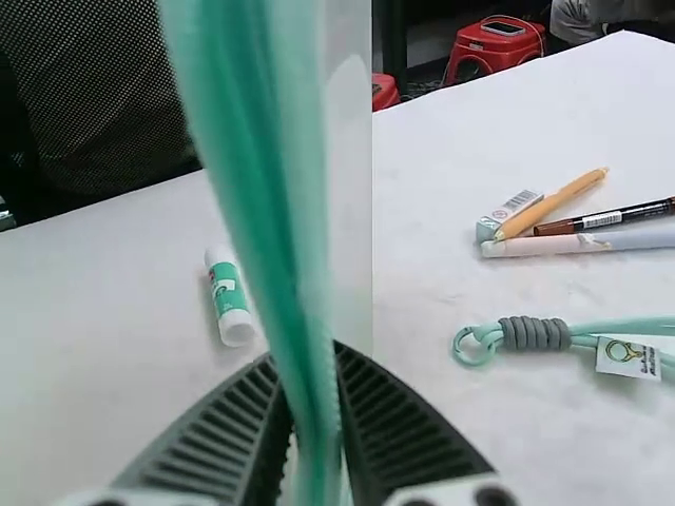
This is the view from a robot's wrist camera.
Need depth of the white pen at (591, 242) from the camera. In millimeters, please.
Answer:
About 337 mm.
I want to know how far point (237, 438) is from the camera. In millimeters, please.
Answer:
I'd estimate 91 mm.
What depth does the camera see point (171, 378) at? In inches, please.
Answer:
That's 11.3 in.
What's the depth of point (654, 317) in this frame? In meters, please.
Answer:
I'd say 0.281 m.
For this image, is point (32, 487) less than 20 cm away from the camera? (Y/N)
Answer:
N
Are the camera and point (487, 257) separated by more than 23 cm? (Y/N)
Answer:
Y
